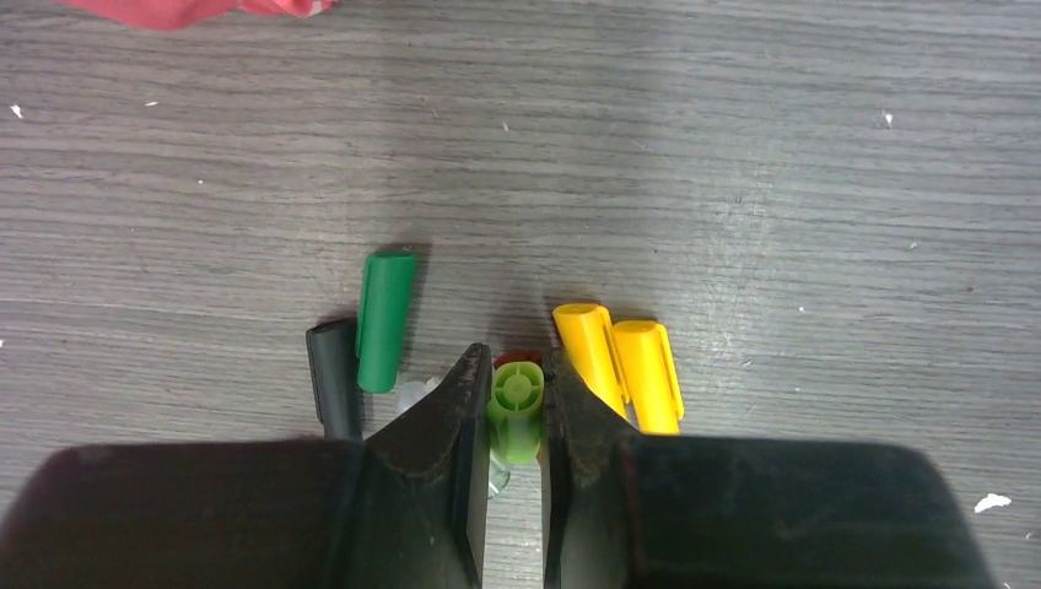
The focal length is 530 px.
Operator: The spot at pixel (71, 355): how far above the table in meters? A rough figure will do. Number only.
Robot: 0.00
